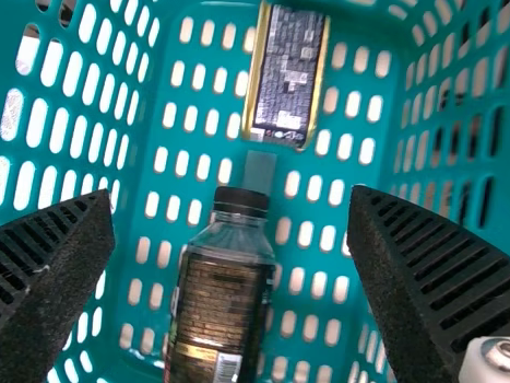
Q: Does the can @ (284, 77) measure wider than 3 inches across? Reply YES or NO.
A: NO
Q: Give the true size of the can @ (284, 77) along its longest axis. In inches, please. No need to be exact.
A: 4 inches end to end.
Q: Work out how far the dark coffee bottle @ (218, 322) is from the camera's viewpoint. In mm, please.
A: Roughly 277 millimetres from the viewpoint.
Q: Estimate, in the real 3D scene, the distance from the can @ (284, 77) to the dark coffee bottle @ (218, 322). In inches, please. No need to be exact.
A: Roughly 7 inches.
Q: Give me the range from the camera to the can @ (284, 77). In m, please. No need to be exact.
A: Close to 0.30 metres.
